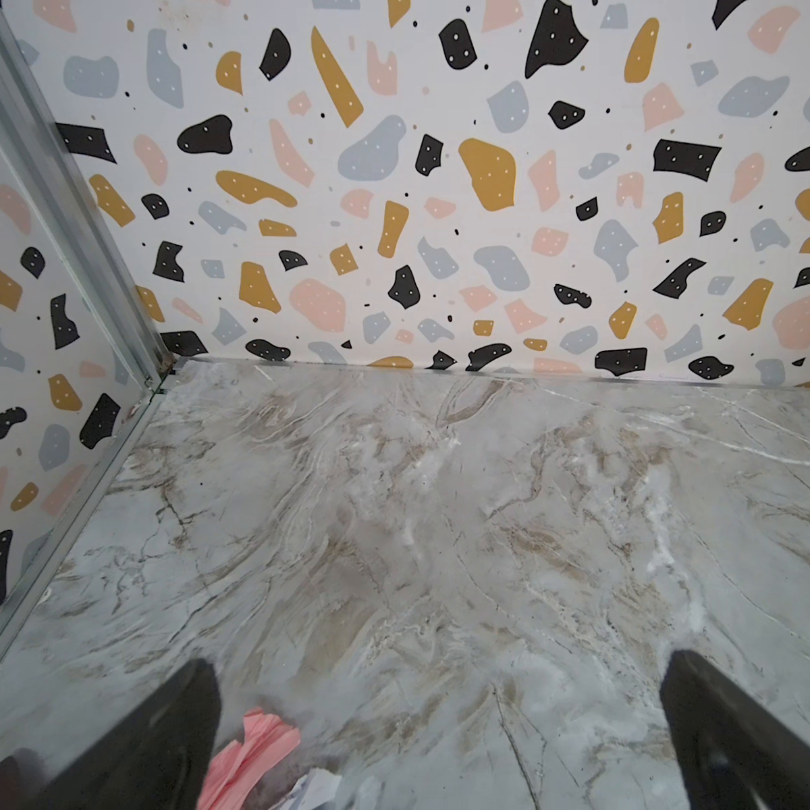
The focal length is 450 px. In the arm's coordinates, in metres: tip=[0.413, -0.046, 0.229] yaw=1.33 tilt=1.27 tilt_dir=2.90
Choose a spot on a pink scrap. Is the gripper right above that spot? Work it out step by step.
Pink scrap: at (256, 750)
Spot straight below the gripper: below the image
Error right in the image ≈ -0.101 m
Error up in the image ≈ 0.036 m
Image right, in the arm's axes = (cos(yaw), sin(yaw)) = (cos(1.33), sin(1.33)) = (0.238, 0.971)
Image up, in the arm's axes = (-sin(yaw), cos(yaw)) = (-0.971, 0.238)
Move = error right × image right + error up × image up = -0.101 × (0.238, 0.971) + 0.036 × (-0.971, 0.238) = (-0.059, -0.090) m
New position = tip + move = (0.413, -0.046) + (-0.059, -0.090) = (0.354, -0.136) m
Distance to move = √((-0.059)² + (-0.090)²) = 0.108 m
Lined up (within 0.02 m)? 0.108 ≥ 0.02, so no
